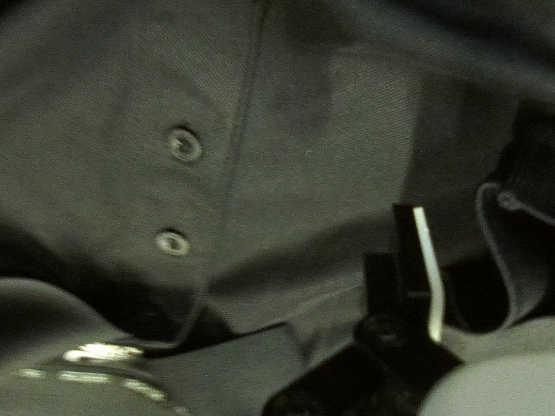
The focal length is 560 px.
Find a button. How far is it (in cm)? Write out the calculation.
Position in the image: (184, 142)
Edge pixels: (175, 128), (192, 162)
Apparent span = √((192 - 175)² + (162 - 128)²) = 38 px
Actual span ≈ 1.2 cm
Depth = focal length × actual span / apparent span = 560 × 1.2 / 38 = 17.7 cm
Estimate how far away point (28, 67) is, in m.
0.156
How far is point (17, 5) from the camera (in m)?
0.139
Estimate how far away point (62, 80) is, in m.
0.166
